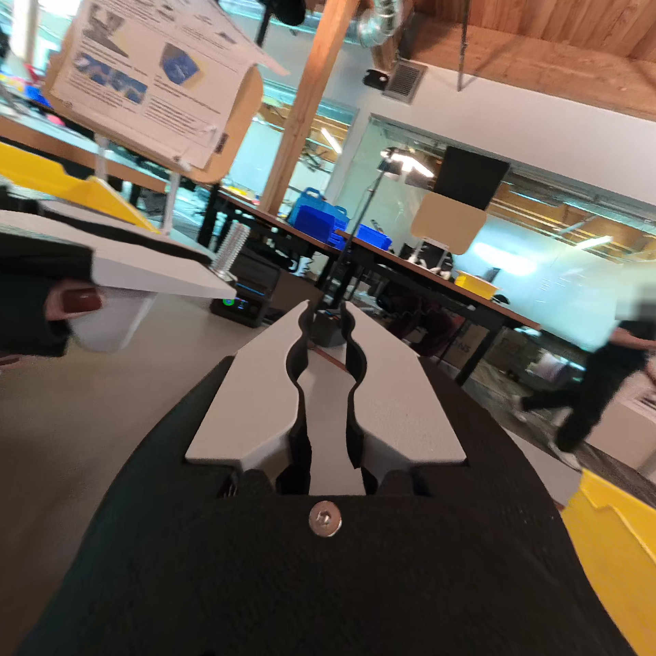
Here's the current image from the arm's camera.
Question: quick check: pixel (570, 205) or the bolt near (232, 248) closer to cam?
Answer: The bolt near (232, 248) is closest.

Question: From the camera's point of view, is pixel (655, 195) or pixel (390, 432) farther away?
Answer: Pixel (655, 195) is more distant.

Question: How far away does pixel (201, 234) sit from the point where this was shot?
Answer: Close to 212 centimetres.

Question: Depth comparison between pixel (227, 105) and pixel (593, 355): which is farther?
Answer: Pixel (593, 355) is more distant.

Question: How far is pixel (407, 84) from me, looking through this camera?
Answer: I'd estimate 332 centimetres.

Question: From pixel (390, 432), how far is the bolt near (232, 248)?
Answer: About 13 centimetres, straight-line.

